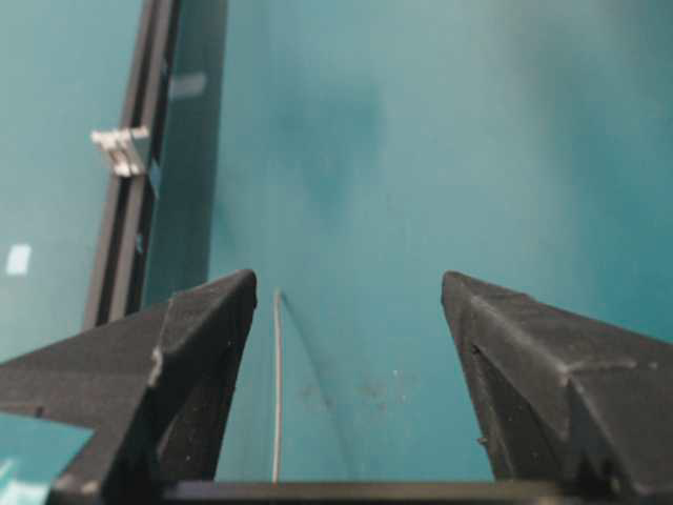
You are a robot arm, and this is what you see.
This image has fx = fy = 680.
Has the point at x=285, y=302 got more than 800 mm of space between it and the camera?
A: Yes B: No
B: No
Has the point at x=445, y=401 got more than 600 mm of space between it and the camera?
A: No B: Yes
A: No
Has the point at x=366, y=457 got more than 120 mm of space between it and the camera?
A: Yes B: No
A: Yes
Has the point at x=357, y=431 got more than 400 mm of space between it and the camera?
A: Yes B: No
B: No
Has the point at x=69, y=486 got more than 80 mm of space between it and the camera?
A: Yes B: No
B: No
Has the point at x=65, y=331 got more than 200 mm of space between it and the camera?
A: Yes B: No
A: Yes
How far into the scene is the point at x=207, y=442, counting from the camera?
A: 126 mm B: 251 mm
A: 126 mm
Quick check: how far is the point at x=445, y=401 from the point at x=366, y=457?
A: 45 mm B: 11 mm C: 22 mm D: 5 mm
A: 45 mm
